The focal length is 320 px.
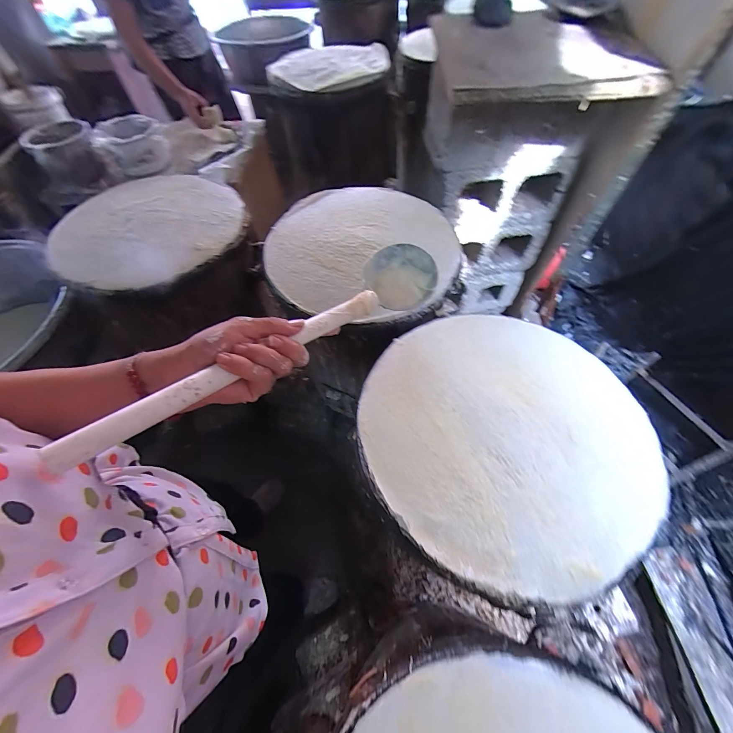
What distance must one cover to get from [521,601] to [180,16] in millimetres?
1784

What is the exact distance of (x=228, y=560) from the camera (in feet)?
1.275

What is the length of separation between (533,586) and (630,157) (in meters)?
1.192

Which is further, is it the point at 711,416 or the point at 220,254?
the point at 711,416

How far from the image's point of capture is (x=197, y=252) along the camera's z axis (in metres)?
0.626

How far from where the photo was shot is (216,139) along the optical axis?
1.155 meters

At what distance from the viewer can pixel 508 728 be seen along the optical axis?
28.5cm

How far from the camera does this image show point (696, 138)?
1.159 metres

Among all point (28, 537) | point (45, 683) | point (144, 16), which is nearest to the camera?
point (45, 683)

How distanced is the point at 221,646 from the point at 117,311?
66.9 centimetres

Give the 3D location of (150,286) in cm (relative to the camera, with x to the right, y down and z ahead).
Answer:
(-39.7, -14.7, 58.6)

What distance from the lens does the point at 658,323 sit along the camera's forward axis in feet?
3.835

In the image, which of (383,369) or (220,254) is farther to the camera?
(220,254)

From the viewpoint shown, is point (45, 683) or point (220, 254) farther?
point (220, 254)

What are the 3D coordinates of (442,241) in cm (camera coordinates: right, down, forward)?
(14.9, -24.4, 62.2)

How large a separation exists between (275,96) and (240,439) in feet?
3.713

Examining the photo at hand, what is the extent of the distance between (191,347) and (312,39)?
1.910 m

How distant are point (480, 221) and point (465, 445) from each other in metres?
0.854

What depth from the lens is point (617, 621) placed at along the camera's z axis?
786mm

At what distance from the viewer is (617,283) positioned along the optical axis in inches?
56.48

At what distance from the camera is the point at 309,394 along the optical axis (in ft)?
3.487

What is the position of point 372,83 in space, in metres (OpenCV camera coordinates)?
(0.019, -0.865, 0.970)

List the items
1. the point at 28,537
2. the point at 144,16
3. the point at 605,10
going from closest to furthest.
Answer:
the point at 28,537, the point at 605,10, the point at 144,16
